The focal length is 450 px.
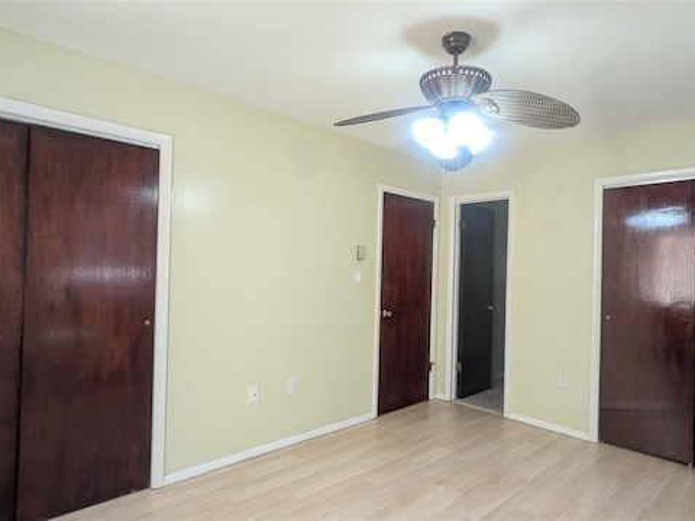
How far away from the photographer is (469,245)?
14.8 feet

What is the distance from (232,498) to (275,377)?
33.0 inches

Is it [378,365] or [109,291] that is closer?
[109,291]

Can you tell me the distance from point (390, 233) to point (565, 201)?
58.5 inches

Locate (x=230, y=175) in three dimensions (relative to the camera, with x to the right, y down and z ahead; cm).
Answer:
(-74, -55, 298)

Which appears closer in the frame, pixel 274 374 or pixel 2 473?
pixel 2 473

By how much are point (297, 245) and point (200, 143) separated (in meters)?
0.95

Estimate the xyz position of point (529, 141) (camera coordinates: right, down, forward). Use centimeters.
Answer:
(148, -97, 355)

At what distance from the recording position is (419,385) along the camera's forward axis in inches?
169

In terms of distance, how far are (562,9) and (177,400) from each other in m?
2.82

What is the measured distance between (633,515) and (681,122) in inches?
99.6

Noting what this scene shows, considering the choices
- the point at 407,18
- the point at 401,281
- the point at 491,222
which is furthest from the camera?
the point at 491,222

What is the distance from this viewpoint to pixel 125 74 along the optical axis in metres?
2.58

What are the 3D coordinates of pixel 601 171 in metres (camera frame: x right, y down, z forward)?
(1.98, -0.69, 3.36)

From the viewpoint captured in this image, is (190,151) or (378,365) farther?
(378,365)

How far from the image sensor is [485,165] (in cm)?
411

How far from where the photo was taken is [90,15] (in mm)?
2028

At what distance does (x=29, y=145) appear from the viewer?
2.33 meters

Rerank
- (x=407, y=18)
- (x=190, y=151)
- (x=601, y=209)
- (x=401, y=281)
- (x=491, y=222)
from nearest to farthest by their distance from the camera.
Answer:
1. (x=407, y=18)
2. (x=190, y=151)
3. (x=601, y=209)
4. (x=401, y=281)
5. (x=491, y=222)

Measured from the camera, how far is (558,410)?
11.7 ft

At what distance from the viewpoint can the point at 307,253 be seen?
341cm

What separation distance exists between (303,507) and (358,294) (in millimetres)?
1698

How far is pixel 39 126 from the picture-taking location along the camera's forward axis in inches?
93.0
